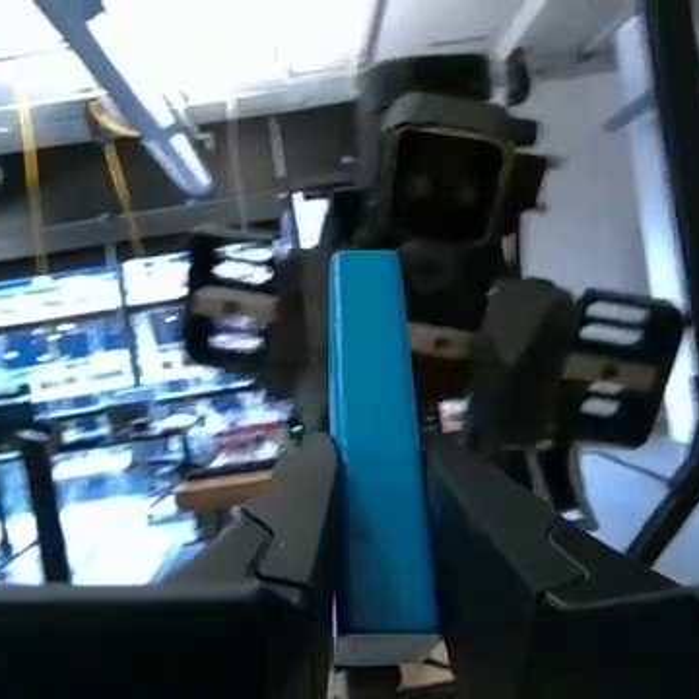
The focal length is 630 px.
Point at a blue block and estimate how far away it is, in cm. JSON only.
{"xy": [385, 593], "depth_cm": 8.8}
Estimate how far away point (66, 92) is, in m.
4.021
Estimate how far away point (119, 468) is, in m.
3.973
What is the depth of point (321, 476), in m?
0.085
